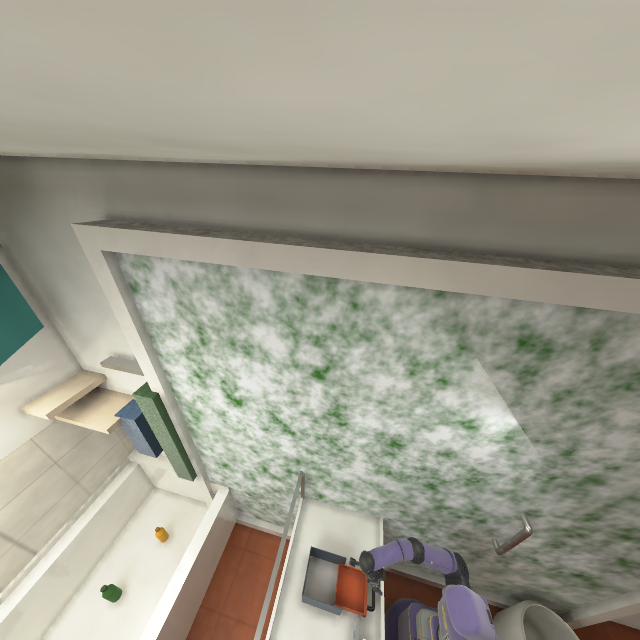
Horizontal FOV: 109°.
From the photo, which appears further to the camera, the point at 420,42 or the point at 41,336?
the point at 41,336

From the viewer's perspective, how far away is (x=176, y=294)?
2.842 ft

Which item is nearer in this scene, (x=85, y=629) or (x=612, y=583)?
(x=612, y=583)

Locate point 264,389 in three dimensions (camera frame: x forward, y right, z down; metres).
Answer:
(1.033, -0.254, 0.318)

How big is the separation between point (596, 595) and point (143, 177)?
9.978ft

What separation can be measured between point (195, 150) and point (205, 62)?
386mm

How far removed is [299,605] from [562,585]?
61.14 inches

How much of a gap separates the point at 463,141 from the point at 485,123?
72mm

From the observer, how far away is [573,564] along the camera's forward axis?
119.4 cm

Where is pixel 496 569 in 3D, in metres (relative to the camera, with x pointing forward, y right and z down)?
(1.411, 1.102, 1.557)

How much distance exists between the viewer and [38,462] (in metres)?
1.28

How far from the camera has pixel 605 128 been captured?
0.15 m

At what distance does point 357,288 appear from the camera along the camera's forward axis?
696 millimetres

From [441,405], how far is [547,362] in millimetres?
345

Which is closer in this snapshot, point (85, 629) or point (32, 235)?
point (32, 235)

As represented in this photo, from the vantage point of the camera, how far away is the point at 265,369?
3.169ft

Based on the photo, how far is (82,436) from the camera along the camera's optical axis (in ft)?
4.87

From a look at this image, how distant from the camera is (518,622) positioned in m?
1.34

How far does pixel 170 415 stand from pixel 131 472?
1.05 metres

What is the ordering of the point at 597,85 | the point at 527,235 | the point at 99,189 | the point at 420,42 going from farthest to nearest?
the point at 99,189 > the point at 527,235 > the point at 597,85 > the point at 420,42

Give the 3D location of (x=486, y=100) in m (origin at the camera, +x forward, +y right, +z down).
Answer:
(0.118, 0.087, -0.115)

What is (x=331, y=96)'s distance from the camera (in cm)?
12.3

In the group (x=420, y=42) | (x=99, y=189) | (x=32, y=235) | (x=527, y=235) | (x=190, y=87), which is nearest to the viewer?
(x=420, y=42)
